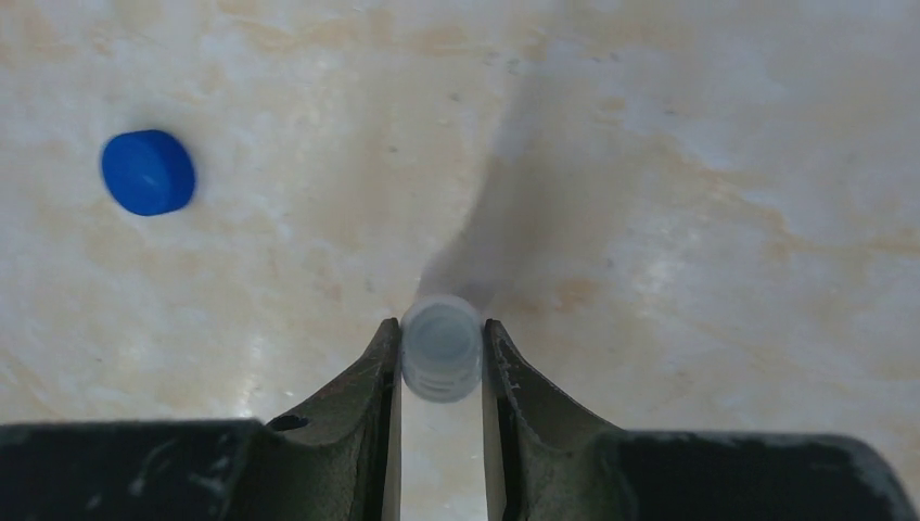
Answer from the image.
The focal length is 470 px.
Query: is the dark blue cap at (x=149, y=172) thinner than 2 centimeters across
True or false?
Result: False
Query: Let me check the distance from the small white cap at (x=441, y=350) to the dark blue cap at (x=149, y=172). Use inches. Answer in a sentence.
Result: As the crow flies, the small white cap at (x=441, y=350) to the dark blue cap at (x=149, y=172) is 4.7 inches.
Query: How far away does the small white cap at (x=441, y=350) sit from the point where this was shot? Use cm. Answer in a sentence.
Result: The small white cap at (x=441, y=350) sits 14.3 centimeters from the camera.
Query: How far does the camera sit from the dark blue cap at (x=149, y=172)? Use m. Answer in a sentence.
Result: In this image, the depth of the dark blue cap at (x=149, y=172) is roughly 0.161 meters.
